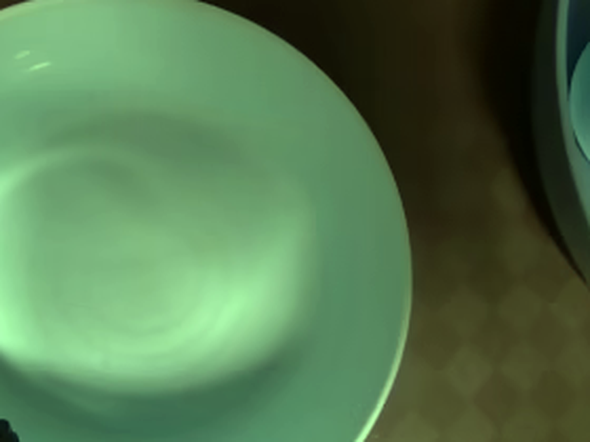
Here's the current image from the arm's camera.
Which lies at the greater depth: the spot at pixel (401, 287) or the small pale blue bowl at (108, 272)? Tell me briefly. I think the small pale blue bowl at (108, 272).
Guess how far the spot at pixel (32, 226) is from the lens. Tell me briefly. 18.2 centimetres, roughly.
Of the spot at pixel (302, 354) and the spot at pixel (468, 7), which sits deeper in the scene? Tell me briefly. The spot at pixel (468, 7) is deeper.
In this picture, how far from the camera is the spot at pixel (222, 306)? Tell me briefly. Somewhere near 18.7 centimetres.
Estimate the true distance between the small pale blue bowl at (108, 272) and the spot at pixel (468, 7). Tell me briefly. Around 13.0 centimetres, point to point.
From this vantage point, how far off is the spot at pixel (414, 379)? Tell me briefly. It's 19.5 centimetres away.
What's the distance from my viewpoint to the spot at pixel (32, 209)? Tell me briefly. 18.2 centimetres, roughly.
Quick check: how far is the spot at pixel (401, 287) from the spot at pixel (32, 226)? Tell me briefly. Somewhere around 9.8 centimetres.
